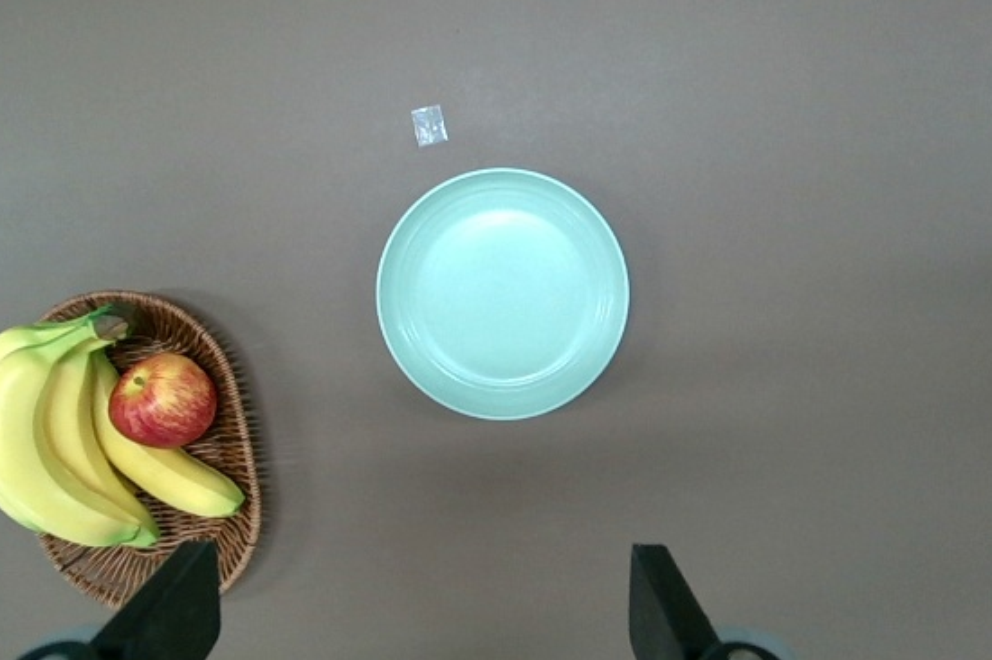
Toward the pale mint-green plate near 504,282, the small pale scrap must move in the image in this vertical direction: down.
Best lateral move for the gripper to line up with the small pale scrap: left.
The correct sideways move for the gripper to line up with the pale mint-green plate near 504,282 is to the right.
